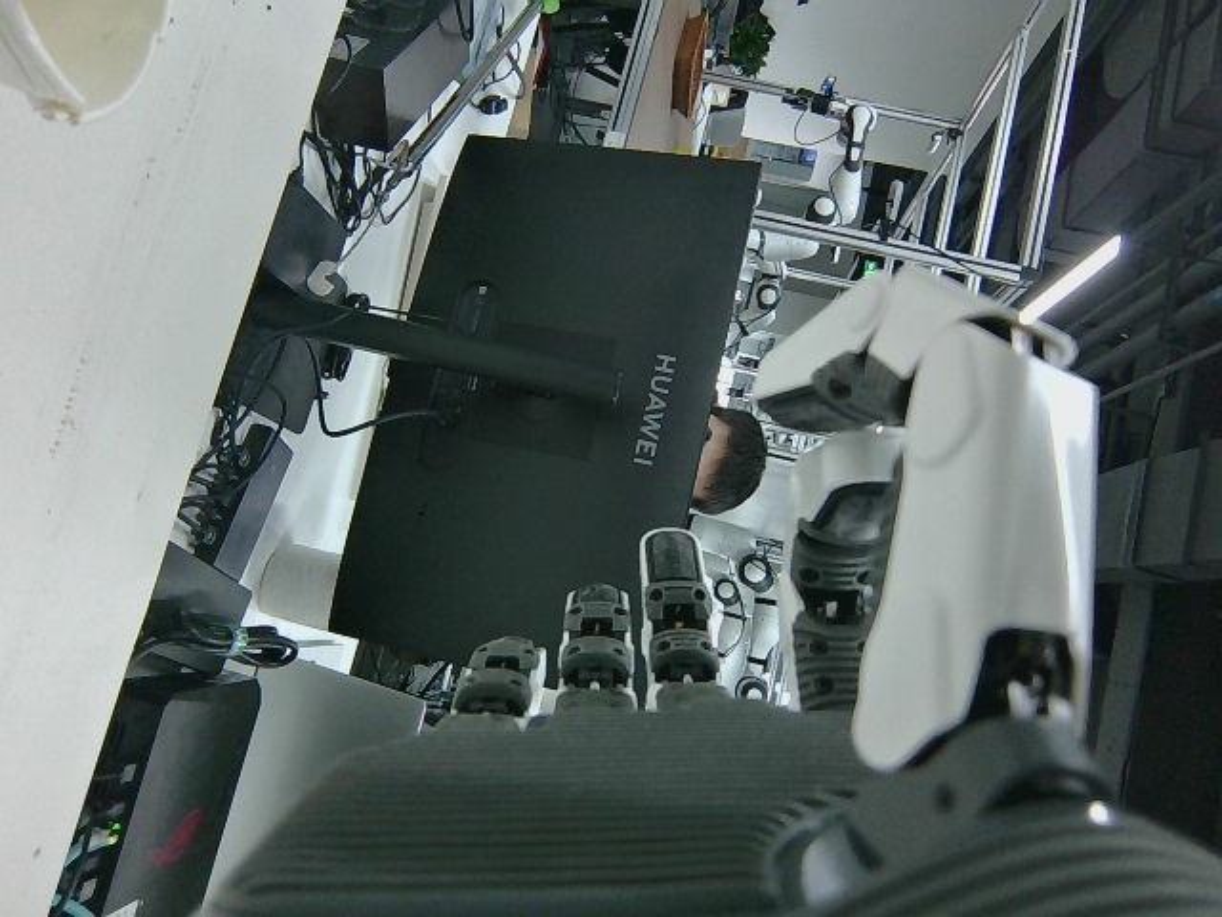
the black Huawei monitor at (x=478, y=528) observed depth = 84.4 cm
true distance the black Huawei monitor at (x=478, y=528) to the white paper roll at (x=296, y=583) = 23.8 cm
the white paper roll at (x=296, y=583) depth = 94.1 cm
